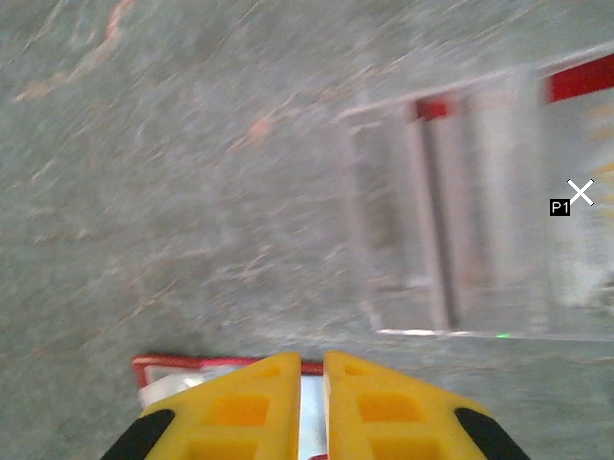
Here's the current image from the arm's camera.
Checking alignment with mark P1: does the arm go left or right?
Right
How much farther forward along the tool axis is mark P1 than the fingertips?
Approximately 66mm
